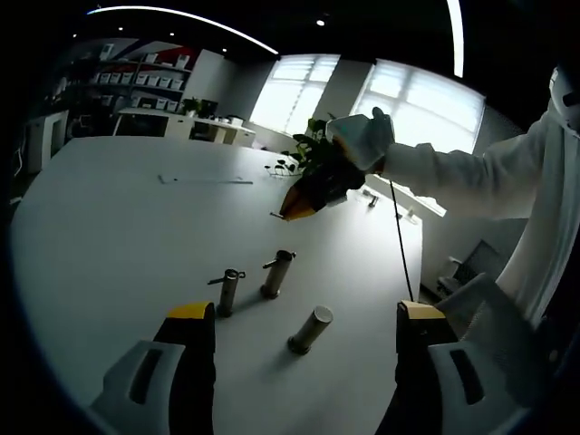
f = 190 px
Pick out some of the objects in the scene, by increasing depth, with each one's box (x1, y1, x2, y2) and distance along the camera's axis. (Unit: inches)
metal cylinder: [208, 269, 246, 317], 6.1 in
metal cylinder: [287, 305, 334, 355], 6.6 in
metal cylinder: [260, 250, 295, 299], 8.2 in
green potted plant: [265, 119, 343, 176], 31.8 in
green potted plant: [181, 98, 200, 117], 94.1 in

